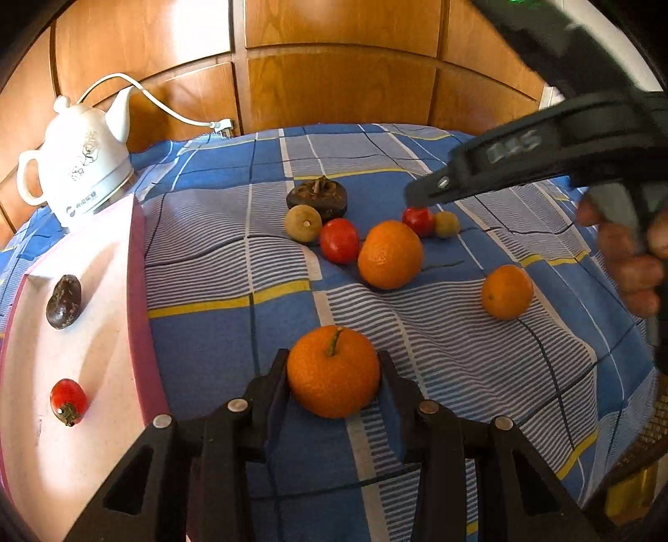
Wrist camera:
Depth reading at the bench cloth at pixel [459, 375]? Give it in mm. 116 millimeters.
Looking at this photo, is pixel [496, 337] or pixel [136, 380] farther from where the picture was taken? Pixel [496, 337] is the farther one.
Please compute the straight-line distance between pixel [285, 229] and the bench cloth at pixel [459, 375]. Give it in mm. About 147 millimeters.
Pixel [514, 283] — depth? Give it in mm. It's roughly 130 millimeters from the lens.
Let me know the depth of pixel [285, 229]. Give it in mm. 179 millimeters from the camera.
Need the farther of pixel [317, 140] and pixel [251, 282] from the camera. I think pixel [317, 140].
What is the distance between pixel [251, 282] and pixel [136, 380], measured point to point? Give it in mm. ~89 millimeters
